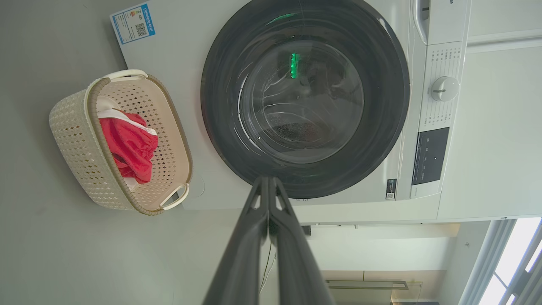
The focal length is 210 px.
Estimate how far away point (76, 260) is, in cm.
38.9
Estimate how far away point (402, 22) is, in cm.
40.3
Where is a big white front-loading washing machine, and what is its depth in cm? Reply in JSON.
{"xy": [311, 83], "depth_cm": 48.5}
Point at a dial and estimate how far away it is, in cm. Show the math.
Location: (445, 89)
Edges: (431, 88), (459, 88)
Span in the image = 459 − 431 = 28 px
True span ≈ 6.2 cm
Distance from the camera = focal length × true span ÷ span in the image = 210 × 6.2 ÷ 28 = 46.5 cm
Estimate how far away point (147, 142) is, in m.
0.43
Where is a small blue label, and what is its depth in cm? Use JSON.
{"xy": [134, 26], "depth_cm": 45.6}
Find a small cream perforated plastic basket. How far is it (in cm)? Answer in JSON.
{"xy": [87, 160], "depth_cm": 33.4}
